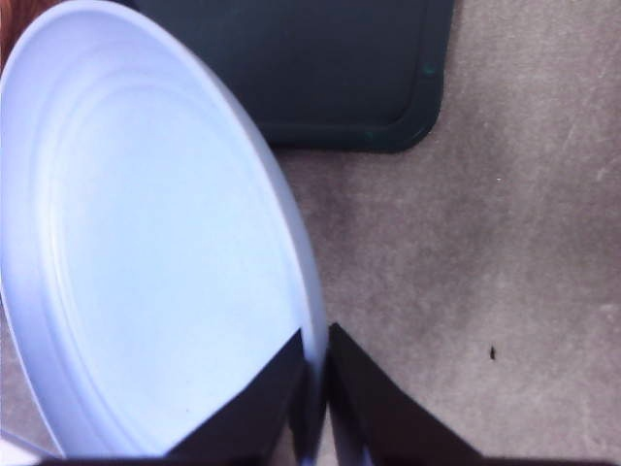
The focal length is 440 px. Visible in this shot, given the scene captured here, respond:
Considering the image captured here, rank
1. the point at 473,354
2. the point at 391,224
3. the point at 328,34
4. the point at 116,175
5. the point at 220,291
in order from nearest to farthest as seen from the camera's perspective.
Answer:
the point at 220,291, the point at 116,175, the point at 473,354, the point at 391,224, the point at 328,34

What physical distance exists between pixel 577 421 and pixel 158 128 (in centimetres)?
19.7

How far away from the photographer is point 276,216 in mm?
92

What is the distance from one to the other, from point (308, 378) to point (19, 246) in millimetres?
188

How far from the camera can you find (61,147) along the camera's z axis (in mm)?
192

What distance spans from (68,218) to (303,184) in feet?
0.381

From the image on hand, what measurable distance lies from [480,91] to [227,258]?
147 mm

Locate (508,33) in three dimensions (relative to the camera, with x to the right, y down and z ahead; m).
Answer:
(0.089, -0.093, 0.208)

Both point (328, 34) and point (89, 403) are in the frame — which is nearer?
point (89, 403)

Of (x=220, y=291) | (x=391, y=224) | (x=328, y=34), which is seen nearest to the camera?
(x=220, y=291)

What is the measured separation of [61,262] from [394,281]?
16.4 cm

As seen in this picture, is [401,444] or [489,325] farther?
[489,325]

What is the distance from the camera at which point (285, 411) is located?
0.077 meters

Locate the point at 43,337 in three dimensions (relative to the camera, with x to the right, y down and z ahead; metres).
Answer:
(-0.137, 0.052, 0.219)

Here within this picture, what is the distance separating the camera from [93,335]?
21.3 centimetres

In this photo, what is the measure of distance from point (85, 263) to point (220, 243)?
103 millimetres

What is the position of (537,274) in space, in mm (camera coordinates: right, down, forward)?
(94, 18, 191)

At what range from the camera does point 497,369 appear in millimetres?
193

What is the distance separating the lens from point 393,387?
0.087m

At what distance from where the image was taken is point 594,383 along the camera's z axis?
178 mm

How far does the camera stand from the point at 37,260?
219mm

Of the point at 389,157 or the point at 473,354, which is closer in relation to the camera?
the point at 473,354

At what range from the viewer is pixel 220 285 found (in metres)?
0.149
